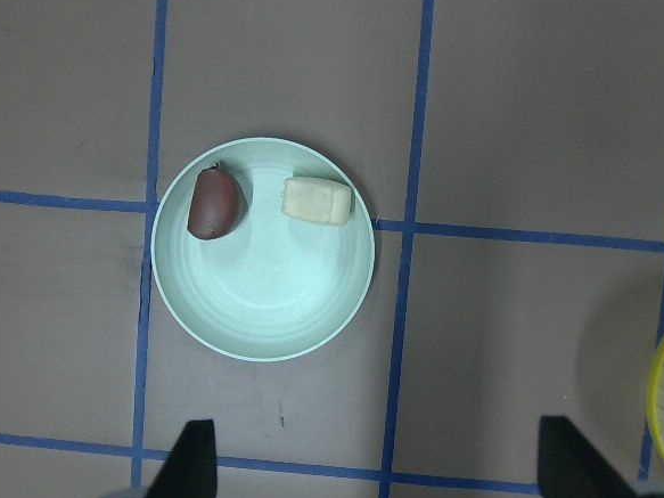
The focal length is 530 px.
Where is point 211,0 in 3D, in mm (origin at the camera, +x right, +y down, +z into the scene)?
(-110, -227, 477)

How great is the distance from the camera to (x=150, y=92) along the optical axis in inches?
19.14

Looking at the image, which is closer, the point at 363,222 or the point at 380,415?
the point at 363,222

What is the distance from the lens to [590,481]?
4.61 inches

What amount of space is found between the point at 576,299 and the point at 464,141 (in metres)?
0.18

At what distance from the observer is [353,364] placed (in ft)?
1.64

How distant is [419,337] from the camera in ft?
1.63

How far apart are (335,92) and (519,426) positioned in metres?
0.36

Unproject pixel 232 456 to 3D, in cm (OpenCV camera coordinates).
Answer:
(-9.6, 20.0, 51.3)

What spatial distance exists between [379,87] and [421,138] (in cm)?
6.0

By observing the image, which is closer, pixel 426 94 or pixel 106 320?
pixel 426 94

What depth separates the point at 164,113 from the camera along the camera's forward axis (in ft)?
1.60

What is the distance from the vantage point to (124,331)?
507 mm

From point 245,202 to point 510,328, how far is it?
0.896 feet

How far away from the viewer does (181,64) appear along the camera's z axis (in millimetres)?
483

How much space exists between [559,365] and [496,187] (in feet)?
0.58

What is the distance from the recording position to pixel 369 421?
505 mm

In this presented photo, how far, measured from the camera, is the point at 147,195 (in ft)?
1.62

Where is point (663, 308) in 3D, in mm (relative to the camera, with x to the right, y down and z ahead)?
(305, 55, 484)

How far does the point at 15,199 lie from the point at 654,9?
613mm
